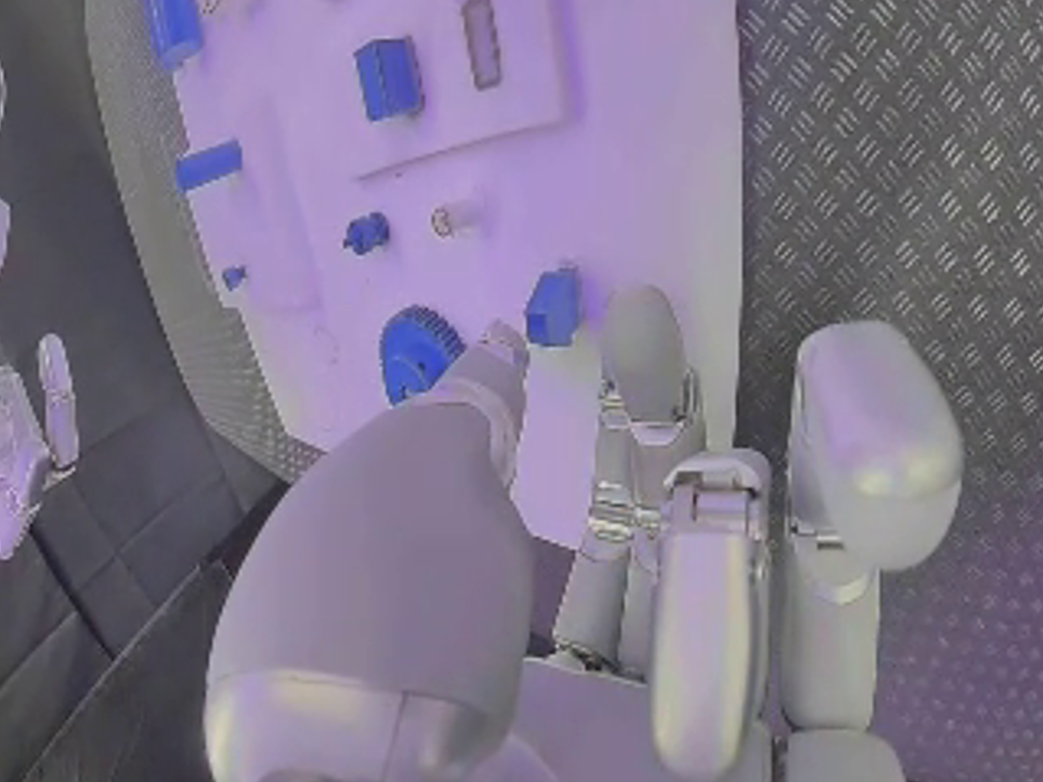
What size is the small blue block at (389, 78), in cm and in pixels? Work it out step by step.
Real size ≈ 2.3 cm
Opposite edges: (381, 39), (397, 116)
Size in pixels = √((397 - 381)² + (116 - 39)²) = 79 px
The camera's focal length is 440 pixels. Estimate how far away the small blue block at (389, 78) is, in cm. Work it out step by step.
Depth = focal length × real size / size in pixels = 440 × 2.3 / 79 = 12.8 cm
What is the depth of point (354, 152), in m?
0.172
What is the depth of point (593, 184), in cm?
13.3
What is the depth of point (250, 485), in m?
1.108
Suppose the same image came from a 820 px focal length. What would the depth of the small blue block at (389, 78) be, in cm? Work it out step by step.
Depth = focal length × real size / size in pixels = 820 × 2.3 / 79 = 23.9 cm
